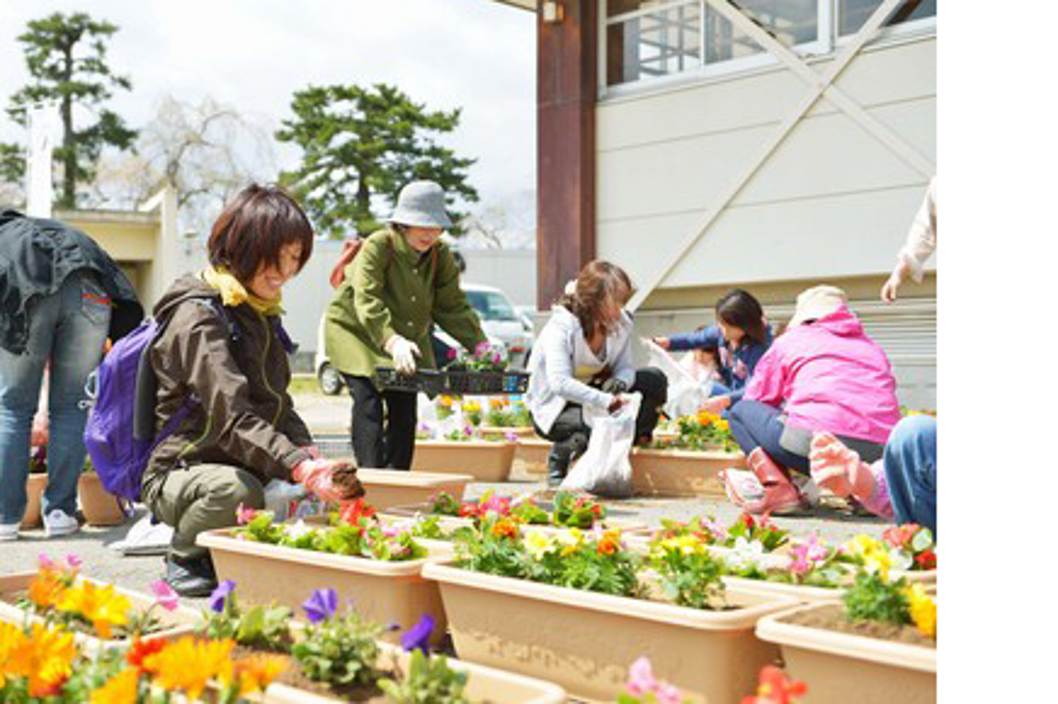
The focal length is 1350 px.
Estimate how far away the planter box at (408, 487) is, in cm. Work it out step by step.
Edges: (358, 476), (472, 481)
True size ≈ 34.4 cm
Apparent size = √((472 - 358)² + (481 - 476)²) = 114 px
Distance = focal length × true size / apparent size = 1350 × 34.4 / 114 = 407.4 cm
